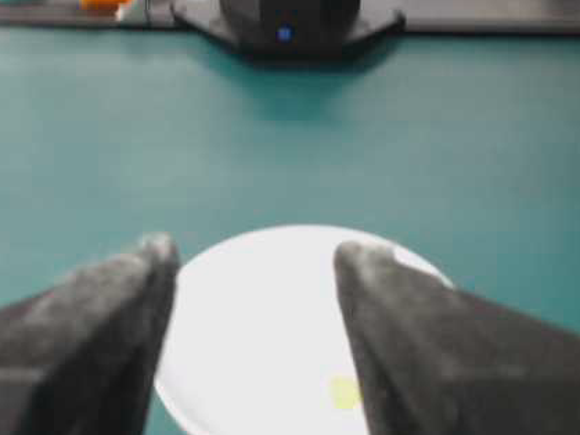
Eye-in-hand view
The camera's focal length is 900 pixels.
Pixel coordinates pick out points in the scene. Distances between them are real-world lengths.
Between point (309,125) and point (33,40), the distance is 29 cm.
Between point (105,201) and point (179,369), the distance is 23 cm.
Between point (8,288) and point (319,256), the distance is 19 cm.
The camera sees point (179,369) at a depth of 41 cm.
